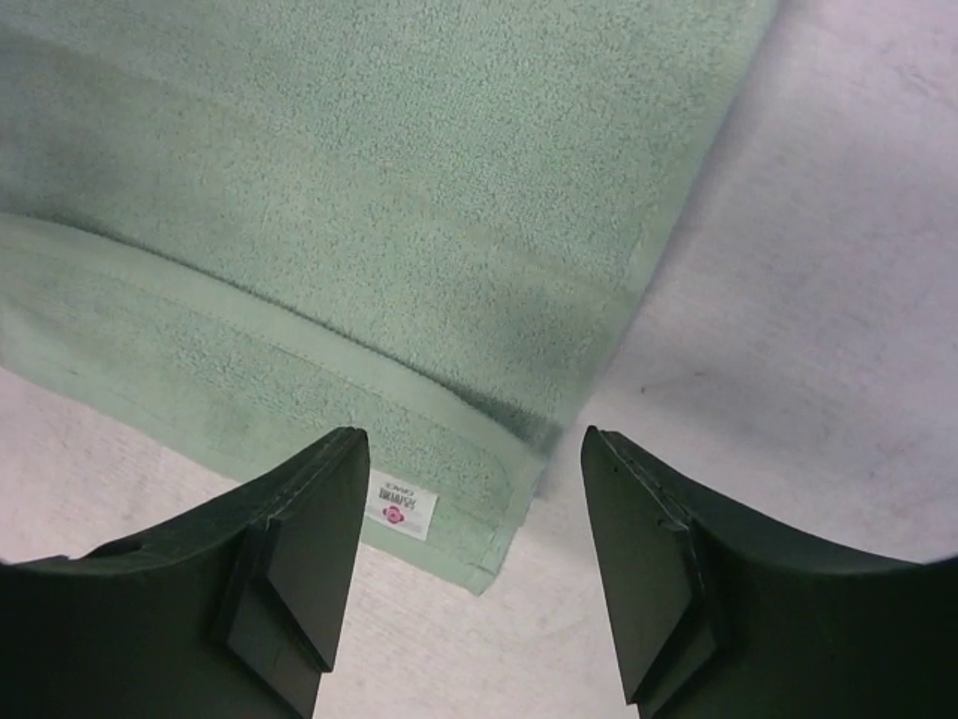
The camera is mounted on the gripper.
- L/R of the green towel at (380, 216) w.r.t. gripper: Left.
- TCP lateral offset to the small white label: Left 0.029 metres.
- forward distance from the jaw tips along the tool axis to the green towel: 0.083 metres.
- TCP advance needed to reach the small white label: 0.027 metres.
